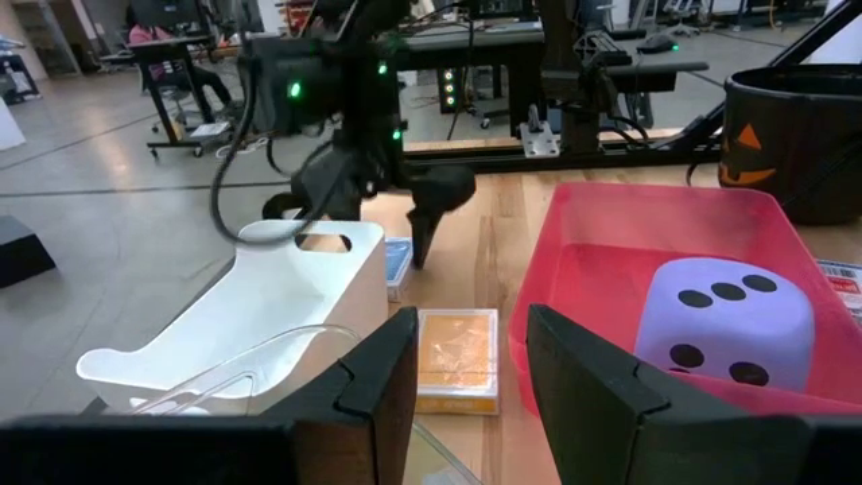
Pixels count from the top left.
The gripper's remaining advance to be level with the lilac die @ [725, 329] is 103 millimetres.
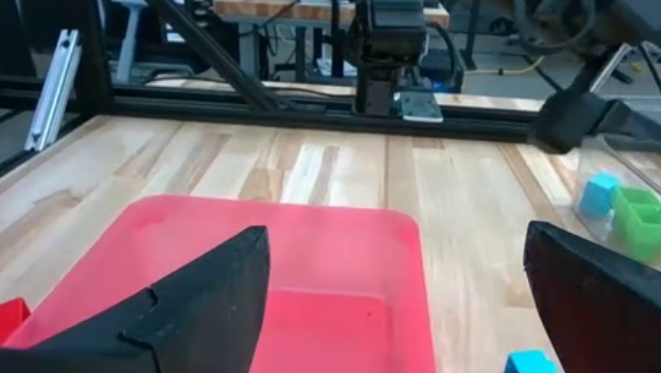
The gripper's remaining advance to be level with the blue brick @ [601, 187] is 277 millimetres.
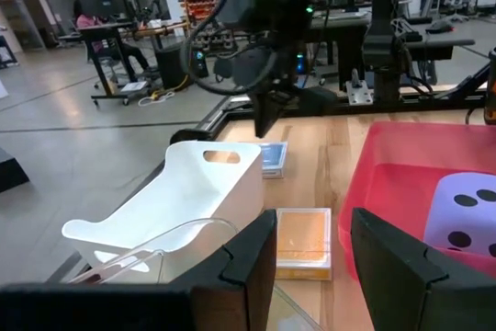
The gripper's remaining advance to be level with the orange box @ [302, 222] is 203 millimetres.
